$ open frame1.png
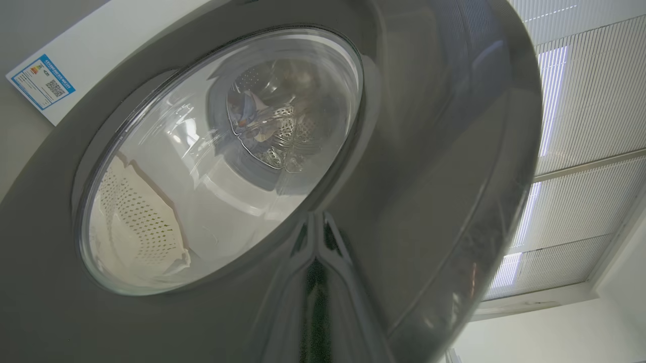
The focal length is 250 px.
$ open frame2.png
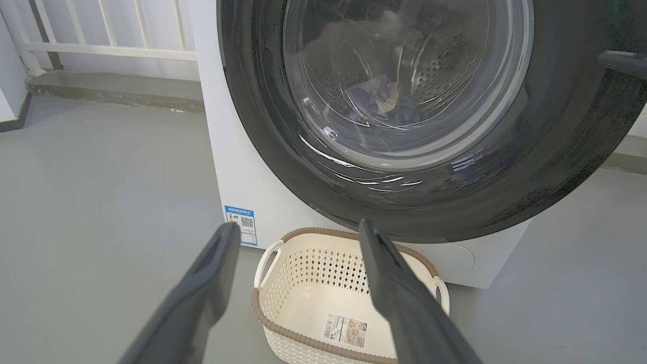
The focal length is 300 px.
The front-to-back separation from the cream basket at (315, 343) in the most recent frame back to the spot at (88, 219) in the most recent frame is 340 millimeters.
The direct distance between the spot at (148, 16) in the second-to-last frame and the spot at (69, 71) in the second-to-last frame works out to 187 millimeters.
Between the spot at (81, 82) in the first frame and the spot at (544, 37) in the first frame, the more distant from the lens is the spot at (544, 37) in the first frame.
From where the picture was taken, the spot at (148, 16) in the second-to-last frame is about 330 millimeters away.
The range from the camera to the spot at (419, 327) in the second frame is 67 millimeters.
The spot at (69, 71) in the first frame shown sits 381 millimeters from the camera.
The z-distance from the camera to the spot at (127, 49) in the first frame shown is 357 millimeters.
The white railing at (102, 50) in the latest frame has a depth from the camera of 1275 millimeters.
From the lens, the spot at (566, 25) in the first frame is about 1052 millimeters away.
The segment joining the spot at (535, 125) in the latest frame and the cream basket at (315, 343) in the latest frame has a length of 381 millimeters.
